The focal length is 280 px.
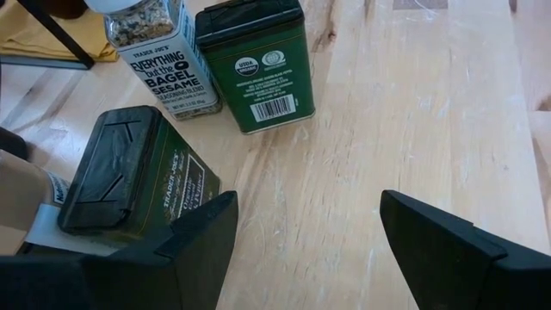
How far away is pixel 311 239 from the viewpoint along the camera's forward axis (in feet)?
0.54

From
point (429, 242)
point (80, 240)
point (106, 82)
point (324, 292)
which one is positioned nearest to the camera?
point (429, 242)

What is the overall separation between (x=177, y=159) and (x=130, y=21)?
84 millimetres

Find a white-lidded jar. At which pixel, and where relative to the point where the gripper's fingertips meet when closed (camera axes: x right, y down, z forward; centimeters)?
[158,52], offset (-8.3, -8.4, 6.0)

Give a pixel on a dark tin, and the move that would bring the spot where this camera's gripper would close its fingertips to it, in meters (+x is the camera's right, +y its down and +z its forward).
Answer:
[130,180], offset (-0.068, -0.010, -0.001)

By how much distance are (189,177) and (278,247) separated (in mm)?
66

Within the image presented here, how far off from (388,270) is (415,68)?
0.490ft

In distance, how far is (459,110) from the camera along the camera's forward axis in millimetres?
186

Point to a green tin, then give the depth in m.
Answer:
(254,64), 0.157 m

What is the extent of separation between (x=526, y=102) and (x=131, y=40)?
0.822 feet

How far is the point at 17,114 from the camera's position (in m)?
0.28

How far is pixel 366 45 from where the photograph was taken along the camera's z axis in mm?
232

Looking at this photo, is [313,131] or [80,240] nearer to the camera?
[80,240]

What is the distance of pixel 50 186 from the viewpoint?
105 millimetres

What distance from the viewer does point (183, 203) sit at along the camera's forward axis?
0.14 metres

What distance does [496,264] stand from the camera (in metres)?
0.06

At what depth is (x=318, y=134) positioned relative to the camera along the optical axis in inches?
7.81

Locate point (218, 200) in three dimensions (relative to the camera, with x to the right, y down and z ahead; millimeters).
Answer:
(-20, 14, 93)

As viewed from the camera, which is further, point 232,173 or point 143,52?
point 232,173

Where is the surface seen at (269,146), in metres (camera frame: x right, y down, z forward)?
(-0.006, -0.008, 0.201)
